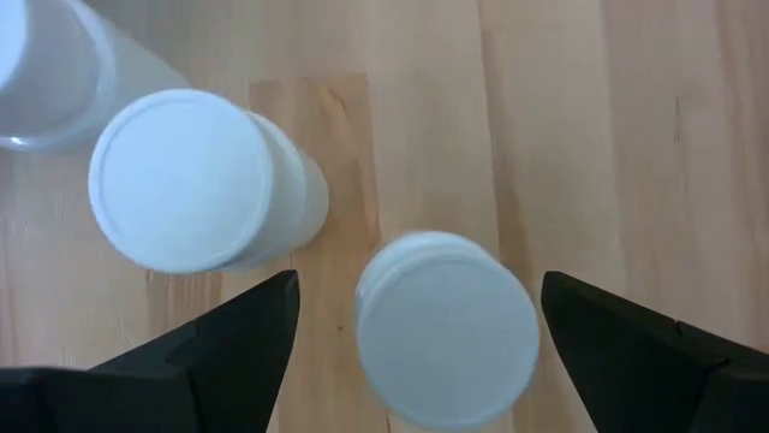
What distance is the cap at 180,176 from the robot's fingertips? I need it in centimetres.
6.7 centimetres
